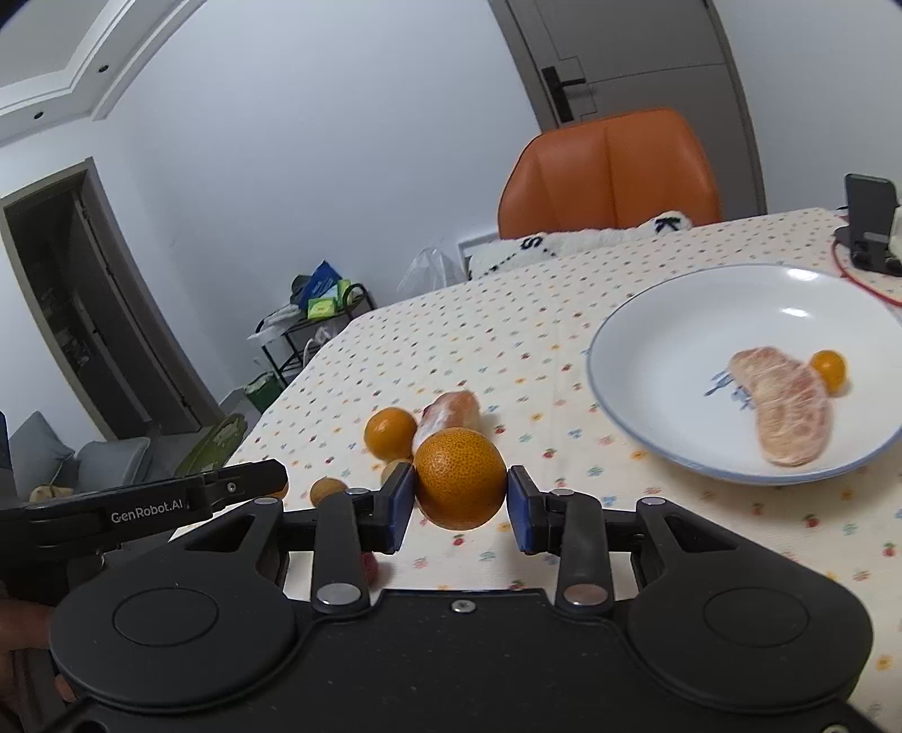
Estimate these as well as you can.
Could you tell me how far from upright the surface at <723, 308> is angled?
53 degrees.
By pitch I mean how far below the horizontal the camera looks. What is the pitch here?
27 degrees.
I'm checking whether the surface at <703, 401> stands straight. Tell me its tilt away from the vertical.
88 degrees.
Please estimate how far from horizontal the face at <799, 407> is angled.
18 degrees.
